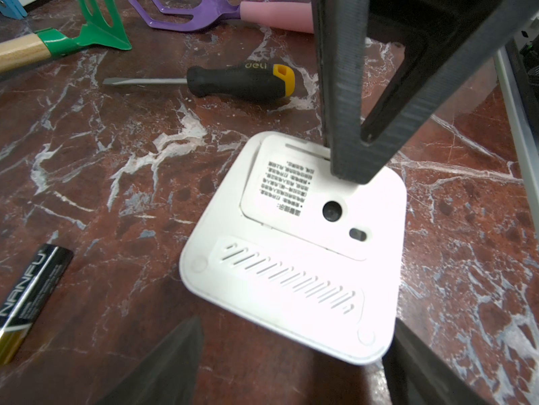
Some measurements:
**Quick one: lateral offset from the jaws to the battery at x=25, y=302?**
left: 12.1 cm

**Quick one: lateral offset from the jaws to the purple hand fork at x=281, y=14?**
left: 1.0 cm

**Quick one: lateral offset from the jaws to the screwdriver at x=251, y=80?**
left: 3.0 cm

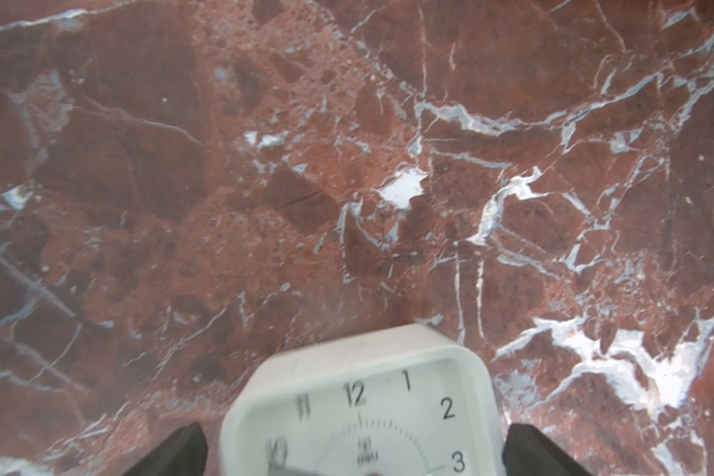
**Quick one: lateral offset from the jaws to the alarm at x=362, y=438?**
right: 0.3 cm

